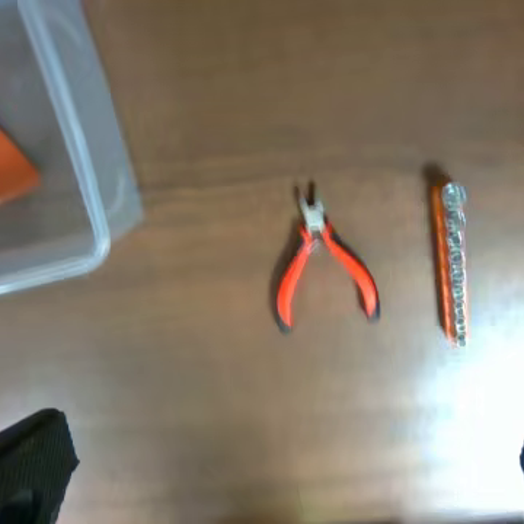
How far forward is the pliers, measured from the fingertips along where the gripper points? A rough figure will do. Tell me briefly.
249 mm from the fingertips.
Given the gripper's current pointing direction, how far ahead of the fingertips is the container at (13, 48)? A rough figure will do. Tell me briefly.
Around 279 mm forward.
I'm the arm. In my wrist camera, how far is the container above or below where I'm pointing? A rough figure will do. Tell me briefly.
Go 70 mm up.
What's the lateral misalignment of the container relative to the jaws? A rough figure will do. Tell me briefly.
Close to 193 mm to the left.
